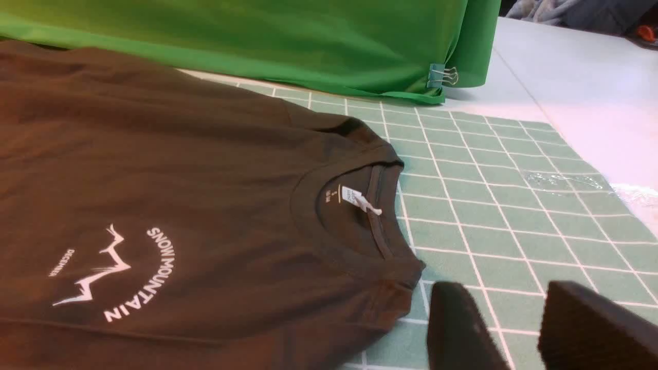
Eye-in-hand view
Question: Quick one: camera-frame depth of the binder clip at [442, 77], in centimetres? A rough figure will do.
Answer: 51 centimetres

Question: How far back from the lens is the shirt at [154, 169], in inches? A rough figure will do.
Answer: 15 inches

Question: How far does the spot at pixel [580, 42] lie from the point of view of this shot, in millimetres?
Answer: 869 millimetres

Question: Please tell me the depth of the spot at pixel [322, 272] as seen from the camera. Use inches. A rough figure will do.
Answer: 12 inches

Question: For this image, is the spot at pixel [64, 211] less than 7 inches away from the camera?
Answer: no

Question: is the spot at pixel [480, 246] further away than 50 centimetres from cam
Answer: no

